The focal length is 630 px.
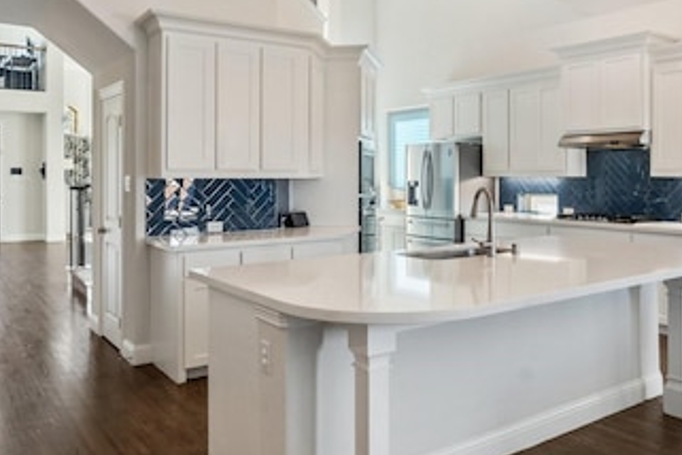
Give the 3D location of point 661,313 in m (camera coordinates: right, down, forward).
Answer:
(2.59, 0.69, 5.02)

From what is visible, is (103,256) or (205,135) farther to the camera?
(103,256)

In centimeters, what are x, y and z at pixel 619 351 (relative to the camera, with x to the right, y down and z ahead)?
(157, 69, 354)

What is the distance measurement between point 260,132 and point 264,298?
104 inches

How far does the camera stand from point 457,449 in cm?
285

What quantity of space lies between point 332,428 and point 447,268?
0.83m

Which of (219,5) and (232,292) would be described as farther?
(219,5)

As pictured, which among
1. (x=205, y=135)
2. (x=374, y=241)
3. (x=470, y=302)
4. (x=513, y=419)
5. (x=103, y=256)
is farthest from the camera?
(x=374, y=241)

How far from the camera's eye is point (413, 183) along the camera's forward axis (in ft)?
25.3

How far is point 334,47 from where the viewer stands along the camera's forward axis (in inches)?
200

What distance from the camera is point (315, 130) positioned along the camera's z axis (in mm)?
4956

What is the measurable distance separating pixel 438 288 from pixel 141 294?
2.89 metres

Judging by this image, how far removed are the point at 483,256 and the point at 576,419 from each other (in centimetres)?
97

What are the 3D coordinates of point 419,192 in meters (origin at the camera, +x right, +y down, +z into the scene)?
(0.96, -0.44, 7.58)

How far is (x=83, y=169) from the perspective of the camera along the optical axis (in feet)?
35.9

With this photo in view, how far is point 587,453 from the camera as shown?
9.95 ft

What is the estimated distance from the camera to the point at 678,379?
3.40 meters

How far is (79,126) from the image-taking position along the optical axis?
495 inches

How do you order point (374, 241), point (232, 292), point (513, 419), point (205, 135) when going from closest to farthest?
point (232, 292), point (513, 419), point (205, 135), point (374, 241)

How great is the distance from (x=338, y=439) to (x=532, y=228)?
4168 millimetres

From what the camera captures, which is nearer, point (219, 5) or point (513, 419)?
point (513, 419)

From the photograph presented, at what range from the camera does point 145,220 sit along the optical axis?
4.60 meters

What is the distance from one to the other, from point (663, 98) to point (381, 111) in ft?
15.2
